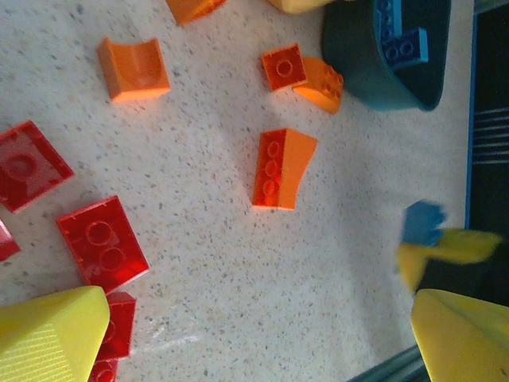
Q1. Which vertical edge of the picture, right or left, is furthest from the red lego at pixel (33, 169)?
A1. right

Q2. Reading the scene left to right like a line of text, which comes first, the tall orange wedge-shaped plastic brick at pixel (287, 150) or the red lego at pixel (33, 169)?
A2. the red lego

